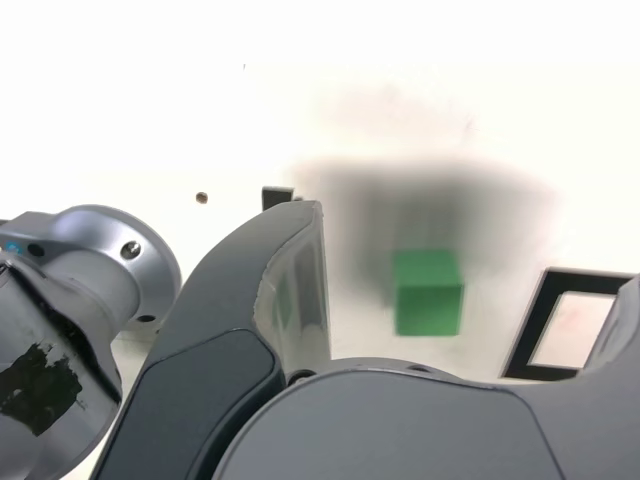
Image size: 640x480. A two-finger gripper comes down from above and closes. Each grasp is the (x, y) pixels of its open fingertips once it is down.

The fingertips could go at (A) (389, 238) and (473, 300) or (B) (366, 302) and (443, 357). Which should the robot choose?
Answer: A

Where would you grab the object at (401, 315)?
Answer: [[373, 281], [469, 283]]

